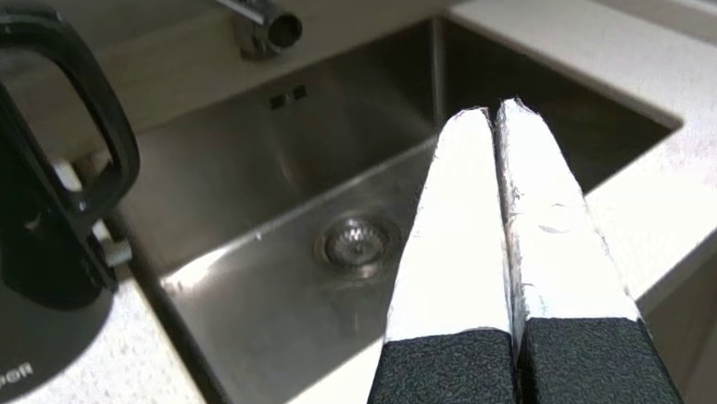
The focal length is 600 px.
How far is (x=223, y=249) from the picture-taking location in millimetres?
830

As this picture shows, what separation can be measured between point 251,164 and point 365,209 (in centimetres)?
17.3

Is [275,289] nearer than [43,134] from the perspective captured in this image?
No

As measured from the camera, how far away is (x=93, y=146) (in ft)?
2.160

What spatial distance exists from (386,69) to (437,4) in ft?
0.405

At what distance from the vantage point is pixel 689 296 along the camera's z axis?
59.4cm

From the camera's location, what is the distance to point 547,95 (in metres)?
0.733

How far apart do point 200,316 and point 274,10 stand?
37.2 cm

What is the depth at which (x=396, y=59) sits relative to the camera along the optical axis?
84.3 cm

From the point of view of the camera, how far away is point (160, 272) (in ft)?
2.587

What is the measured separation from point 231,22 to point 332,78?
5.69 inches

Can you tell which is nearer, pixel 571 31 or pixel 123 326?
pixel 123 326

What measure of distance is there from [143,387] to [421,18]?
59.6 cm

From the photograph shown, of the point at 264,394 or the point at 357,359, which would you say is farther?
the point at 264,394

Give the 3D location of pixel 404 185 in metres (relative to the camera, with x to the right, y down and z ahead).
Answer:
(0.071, -0.025, 0.898)

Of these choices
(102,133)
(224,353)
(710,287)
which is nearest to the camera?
(102,133)

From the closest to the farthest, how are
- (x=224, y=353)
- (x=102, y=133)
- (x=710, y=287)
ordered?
1. (x=102, y=133)
2. (x=710, y=287)
3. (x=224, y=353)

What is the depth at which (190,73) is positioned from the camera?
0.754 meters

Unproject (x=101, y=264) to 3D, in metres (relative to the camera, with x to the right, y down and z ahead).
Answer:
(-0.189, 0.045, 0.478)

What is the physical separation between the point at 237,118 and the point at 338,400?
44.1cm

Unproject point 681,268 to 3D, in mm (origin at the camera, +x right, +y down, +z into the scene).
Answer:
(261, 55, 460)

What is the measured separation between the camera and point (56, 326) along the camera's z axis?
0.442 metres

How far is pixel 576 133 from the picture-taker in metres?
0.717
